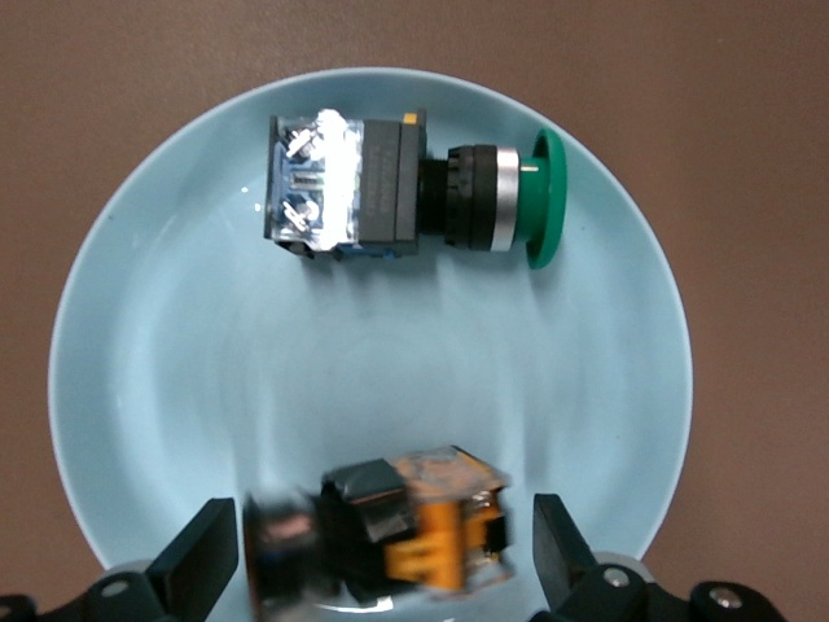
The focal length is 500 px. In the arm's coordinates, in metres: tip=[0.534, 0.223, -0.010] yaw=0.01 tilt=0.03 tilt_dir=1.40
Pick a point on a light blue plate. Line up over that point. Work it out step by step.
Light blue plate: at (226, 366)
Where the gripper would land: (387, 506)
Gap right in the picture ≈ -0.051 m
Gap up in the picture ≈ 0.047 m
Picture right, in the arm's axes = (cos(yaw), sin(yaw)) = (cos(0.01), sin(0.01)) = (1.000, 0.010)
Picture up, in the arm's axes = (-sin(yaw), cos(yaw)) = (-0.010, 1.000)
Move = gap right × picture right + gap up × picture up = -0.051 × (1.000, 0.010) + 0.047 × (-0.010, 1.000) = (-0.051, 0.046) m
Goal = tip + move = (0.534, 0.223) + (-0.051, 0.046) = (0.483, 0.269) m
Length of the move = √((-0.051)² + 0.046²) = 0.069 m
Already lined up (within 0.02 m)? 0.069 ≥ 0.02, so no
